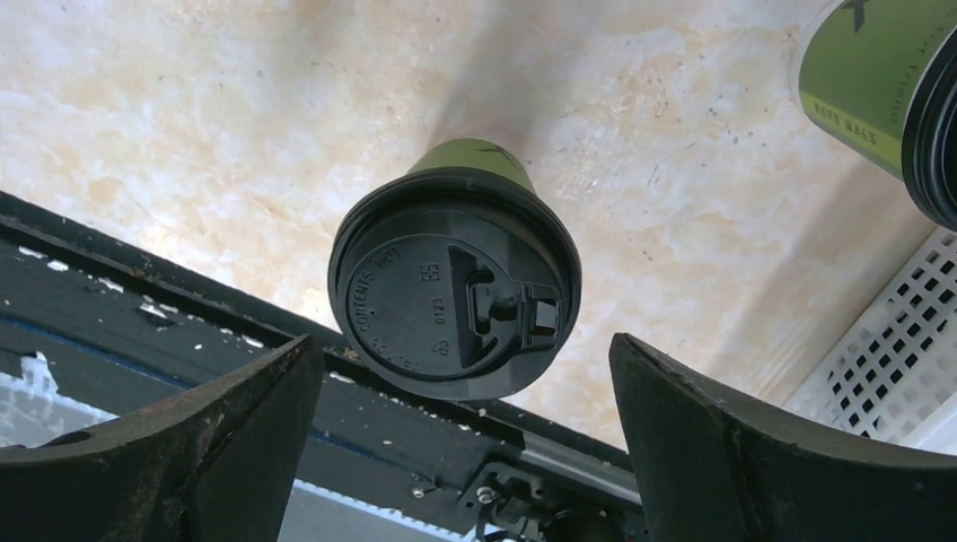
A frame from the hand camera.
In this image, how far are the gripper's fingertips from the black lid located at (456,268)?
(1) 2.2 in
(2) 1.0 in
(2) 1.0 in
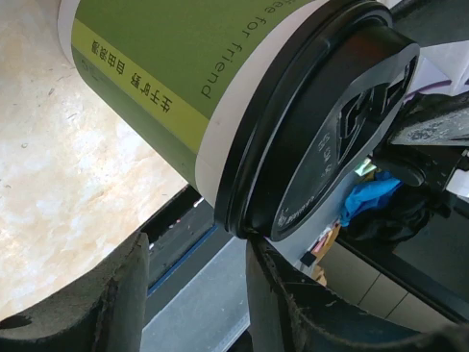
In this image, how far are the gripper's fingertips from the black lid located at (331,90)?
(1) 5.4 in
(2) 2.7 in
(2) 2.7 in
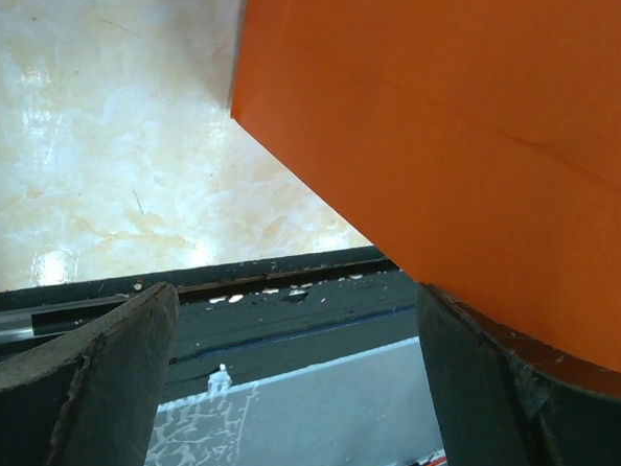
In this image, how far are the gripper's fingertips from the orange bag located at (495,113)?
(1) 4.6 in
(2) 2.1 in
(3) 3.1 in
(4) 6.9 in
(3) 3.1 in
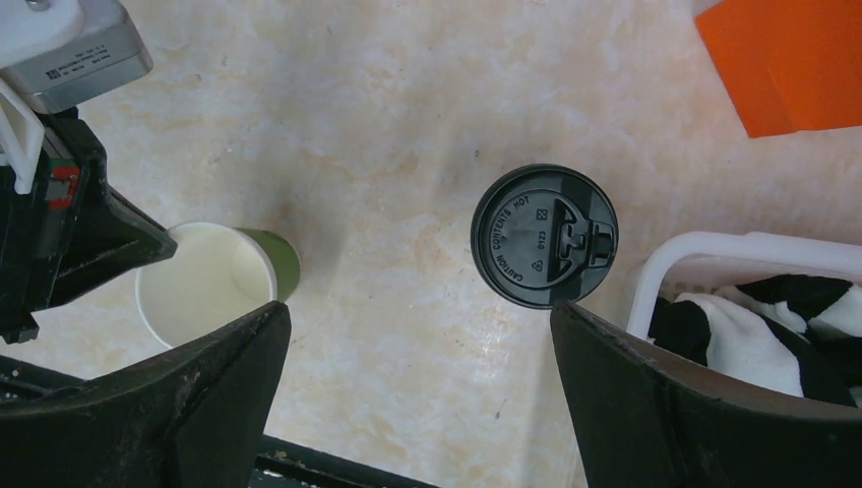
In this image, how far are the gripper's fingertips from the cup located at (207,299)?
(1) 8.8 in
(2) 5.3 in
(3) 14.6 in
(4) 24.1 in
(1) 8.8 in
